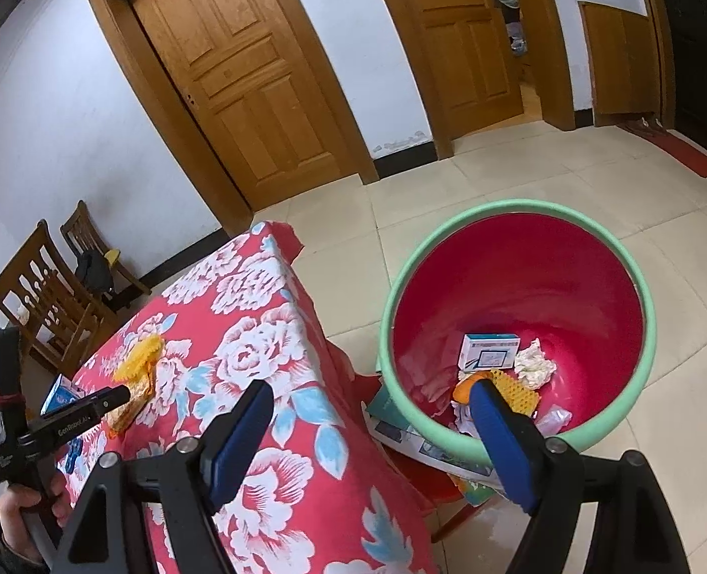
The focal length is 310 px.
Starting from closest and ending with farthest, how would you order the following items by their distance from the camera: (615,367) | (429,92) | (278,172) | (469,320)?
(615,367) < (469,320) < (429,92) < (278,172)

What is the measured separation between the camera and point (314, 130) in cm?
163.4

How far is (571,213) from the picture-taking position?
233 millimetres

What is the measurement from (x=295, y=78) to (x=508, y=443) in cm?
183.6

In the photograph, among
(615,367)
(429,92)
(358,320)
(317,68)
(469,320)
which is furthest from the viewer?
(429,92)

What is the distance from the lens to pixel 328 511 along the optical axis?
0.15 metres

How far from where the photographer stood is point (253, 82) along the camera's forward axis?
55.43 inches

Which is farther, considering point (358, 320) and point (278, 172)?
point (278, 172)

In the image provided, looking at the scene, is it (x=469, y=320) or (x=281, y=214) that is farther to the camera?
(x=281, y=214)

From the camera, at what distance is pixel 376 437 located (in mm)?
441

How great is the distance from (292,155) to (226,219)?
56.4cm

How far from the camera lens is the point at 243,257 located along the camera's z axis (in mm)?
409

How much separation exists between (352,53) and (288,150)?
0.74 meters

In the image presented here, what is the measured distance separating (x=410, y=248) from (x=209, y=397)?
3.327 ft

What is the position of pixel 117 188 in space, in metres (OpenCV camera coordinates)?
(-1.518, -0.653, 1.469)

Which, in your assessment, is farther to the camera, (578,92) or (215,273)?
(578,92)

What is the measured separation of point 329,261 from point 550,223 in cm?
108.6

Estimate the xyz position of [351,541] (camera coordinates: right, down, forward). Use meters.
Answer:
(-0.003, 0.141, 0.128)

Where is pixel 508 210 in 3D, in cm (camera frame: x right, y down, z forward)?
(15.7, -8.0, 28.0)

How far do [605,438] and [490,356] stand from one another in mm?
444

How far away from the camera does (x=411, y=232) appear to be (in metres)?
1.23

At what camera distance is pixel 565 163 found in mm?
1179

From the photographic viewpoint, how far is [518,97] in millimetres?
1635
